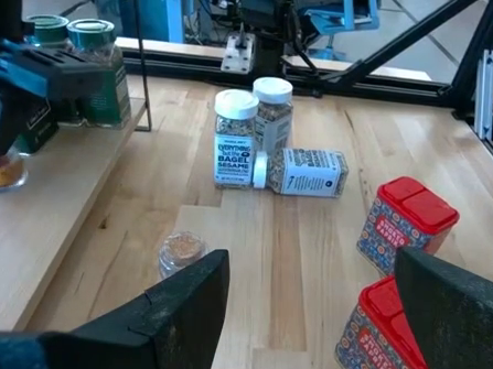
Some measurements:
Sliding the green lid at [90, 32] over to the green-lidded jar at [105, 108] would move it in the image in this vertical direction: down.
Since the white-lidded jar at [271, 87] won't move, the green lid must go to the right in the image to meet it.
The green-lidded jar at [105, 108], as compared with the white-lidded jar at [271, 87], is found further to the left in the image.
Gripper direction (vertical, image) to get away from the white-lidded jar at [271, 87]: down.
